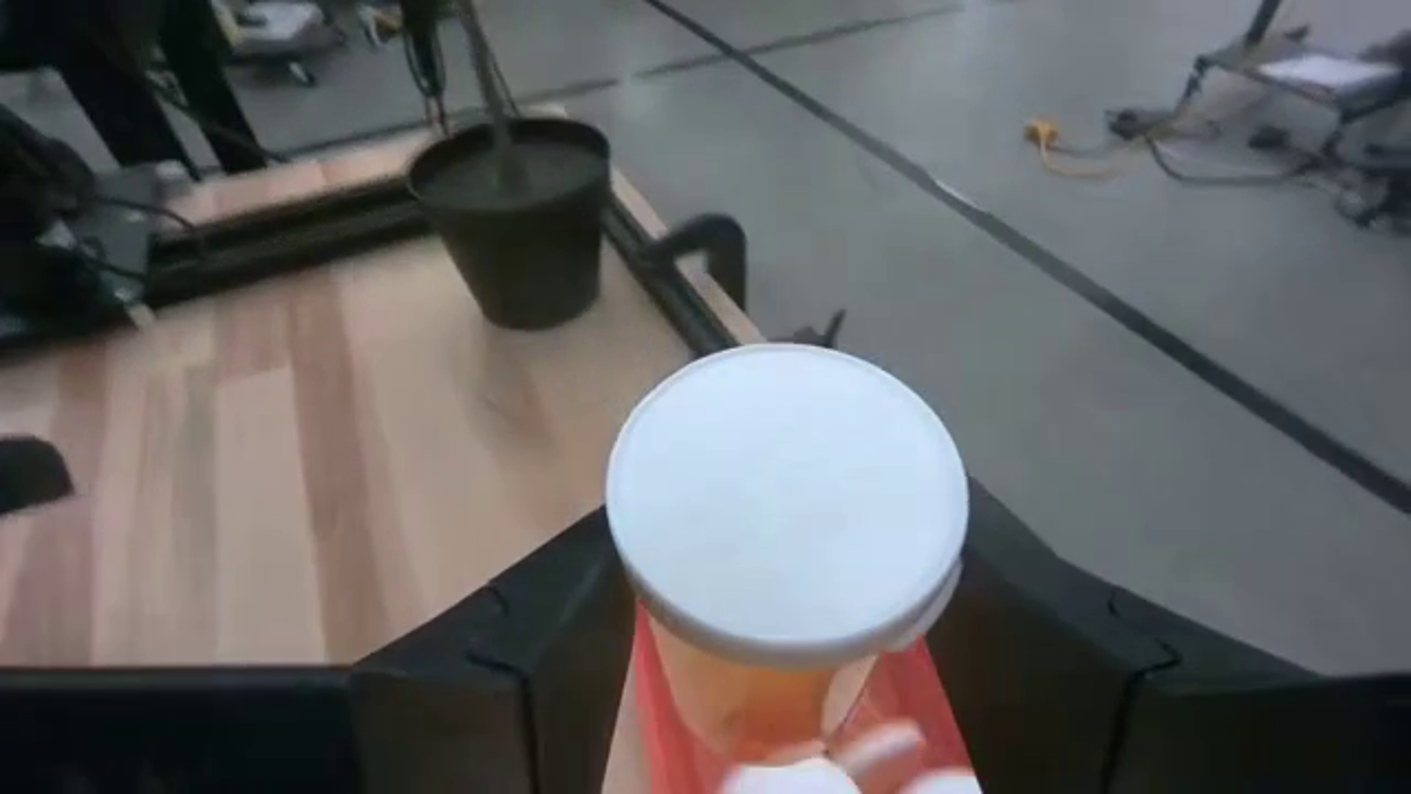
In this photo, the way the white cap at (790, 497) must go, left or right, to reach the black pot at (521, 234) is left.
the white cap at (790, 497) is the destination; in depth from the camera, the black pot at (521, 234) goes closer
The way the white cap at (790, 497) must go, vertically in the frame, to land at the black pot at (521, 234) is up.
